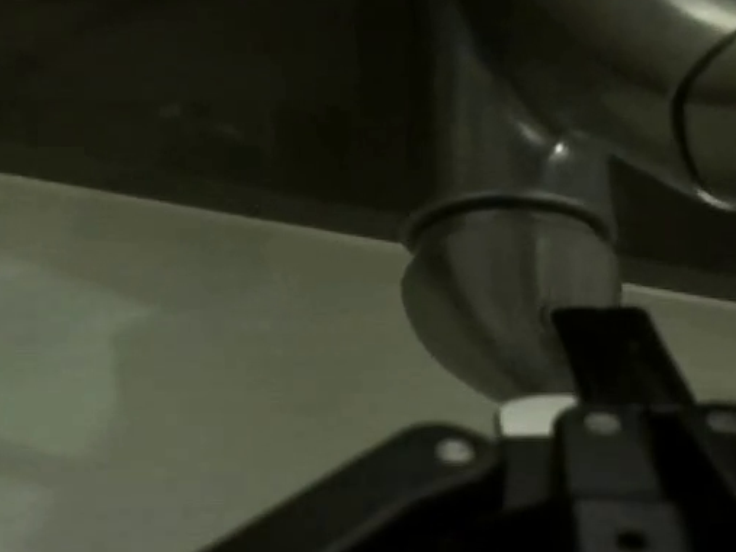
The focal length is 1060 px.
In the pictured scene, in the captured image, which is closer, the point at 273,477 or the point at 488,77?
the point at 488,77

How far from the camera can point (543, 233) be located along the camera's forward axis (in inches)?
8.94

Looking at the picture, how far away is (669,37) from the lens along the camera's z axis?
166 mm

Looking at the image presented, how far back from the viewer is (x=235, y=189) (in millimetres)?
325

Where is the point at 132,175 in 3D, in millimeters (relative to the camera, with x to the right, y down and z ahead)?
(-69, -30, 320)

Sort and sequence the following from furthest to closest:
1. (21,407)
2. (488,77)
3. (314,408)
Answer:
1. (314,408)
2. (21,407)
3. (488,77)

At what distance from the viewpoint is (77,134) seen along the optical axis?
31.4 cm

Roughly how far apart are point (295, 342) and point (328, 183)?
0.05 m

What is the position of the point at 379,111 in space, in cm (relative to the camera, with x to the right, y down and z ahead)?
(0.4, -5.3, 34.1)

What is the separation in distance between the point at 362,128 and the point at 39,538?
0.15 m

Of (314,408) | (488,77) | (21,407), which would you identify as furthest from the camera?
(314,408)

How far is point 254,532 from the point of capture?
0.11 m

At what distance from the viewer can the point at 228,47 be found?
33.3 cm

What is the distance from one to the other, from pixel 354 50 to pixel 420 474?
249 millimetres

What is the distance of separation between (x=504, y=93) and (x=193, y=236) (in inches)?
5.19

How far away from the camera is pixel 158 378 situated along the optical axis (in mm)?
313

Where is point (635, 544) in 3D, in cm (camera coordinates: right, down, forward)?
(2.4, 2.4, 9.6)

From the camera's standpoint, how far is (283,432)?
1.053 feet

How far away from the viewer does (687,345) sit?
1.234 ft

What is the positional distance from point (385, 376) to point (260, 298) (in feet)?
0.15

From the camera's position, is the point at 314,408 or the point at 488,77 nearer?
the point at 488,77

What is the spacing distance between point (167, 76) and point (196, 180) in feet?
0.11
